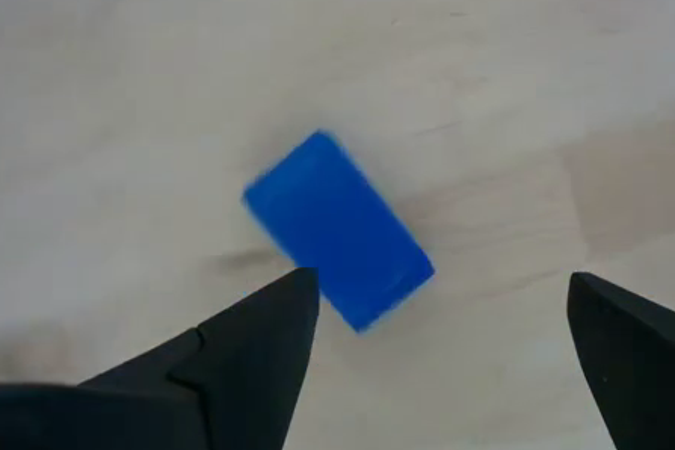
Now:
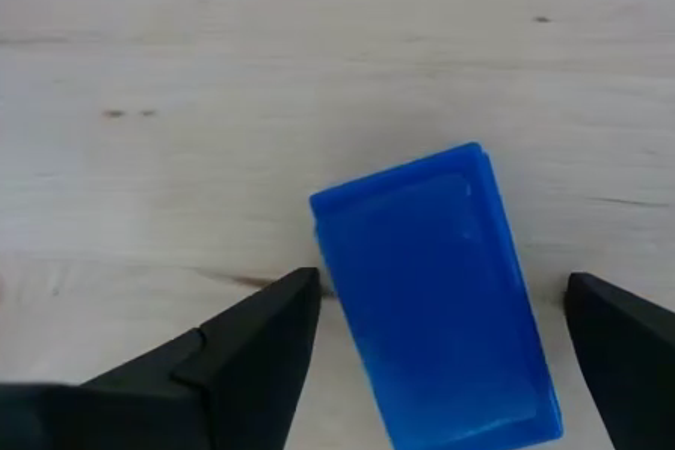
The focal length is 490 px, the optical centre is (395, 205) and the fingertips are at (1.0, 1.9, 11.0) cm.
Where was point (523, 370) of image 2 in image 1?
[403, 247]
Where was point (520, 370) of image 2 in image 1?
[402, 249]
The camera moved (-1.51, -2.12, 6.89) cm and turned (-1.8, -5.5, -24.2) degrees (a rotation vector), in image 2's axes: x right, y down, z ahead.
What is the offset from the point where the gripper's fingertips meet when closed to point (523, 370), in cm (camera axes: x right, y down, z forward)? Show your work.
Match in image 1: (403, 247)
Lens distortion: small
Corrected for the turn = (403, 247) rotated by (1.8, 5.5, 24.2) degrees = (434, 242)
Parallax in y = 242 − 370 = -128 px
Pixels from centre = 242 − 205 = 37 px
Depth = (focal length × move down − pixels from centre × move ahead) / parallax = (490 × (-2.12) − 37 × 6.89) / (-128) = (-1038.8 − 254.93) / (-128) = -1293.73 / (-128) = 10.1 cm
Right of the camera = (x − centre x) × depth / focal length = (523 − 395) × 10.1 / 490 = 2.6 cm
Down from the camera = (y − centre y) × depth / focal length = (370 − 205) × 10.1 / 490 = 3.4 cm
Offset = (right, down, depth) − fingertips = (2.6, 3.4, 10.1) − (1.0, 1.9, 11.0) = (1.6, 1.5, -0.9) cm
Between the fingers? maybe
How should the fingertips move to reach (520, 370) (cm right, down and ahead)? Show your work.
Match in image 1: (402, 249)
Lens distortion: small
Corrected for the turn = (402, 249) rotated by (1.8, 5.5, 24.2) degrees = (432, 243)
Parallax in y = 243 − 370 = -127 px
Pixels from centre = 243 − 205 = 38 px
Depth = (focal length × move down − pixels from centre × move ahead) / parallax = (490 × (-2.12) − 38 × 6.89) / (-127) = (-1038.8 − 261.82) / (-127) = -1300.62 / (-127) = 10.2 cm
Right of the camera = (x − centre x) × depth / focal length = (520 − 395) × 10.2 / 490 = 2.6 cm
Down from the camera = (y − centre y) × depth / focal length = (370 − 205) × 10.2 / 490 = 3.4 cm
Offset = (right, down, depth) − fingertips = (2.6, 3.4, 10.2) − (1.0, 1.9, 11.0) = (1.6, 1.5, -0.8) cm
Between the fingers? maybe
